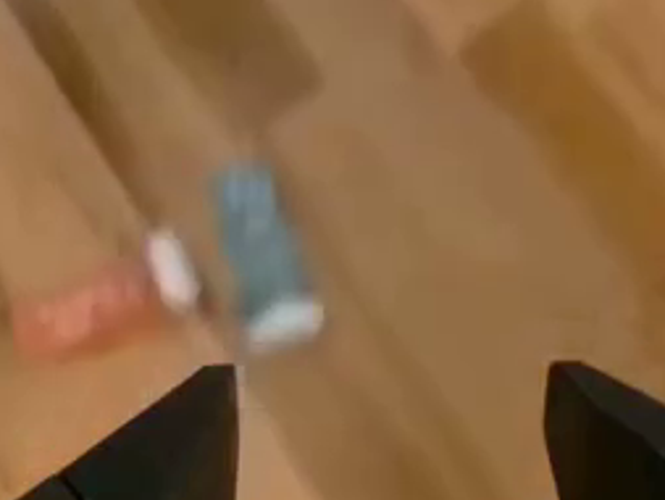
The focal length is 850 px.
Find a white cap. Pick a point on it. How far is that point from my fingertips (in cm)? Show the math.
Where the fingertips would meet: at (406, 393), depth ≈ 10.9 cm
White cap: at (164, 248), depth ≈ 30.2 cm
Ahead = object depth - fingertip depth = 30.2 - 10.9 = 19.3 cm
Right of the fingertips ≈ -6.7 cm
Down from the fingertips ≈ -1.8 cm
Distance = √(ahead² + right² + down²) = √(19.3² + (-6.7)² + (-1.8)²) = 20.5 cm
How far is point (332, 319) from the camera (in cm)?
30.0
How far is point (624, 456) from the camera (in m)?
0.084
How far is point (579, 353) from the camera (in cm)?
28.6
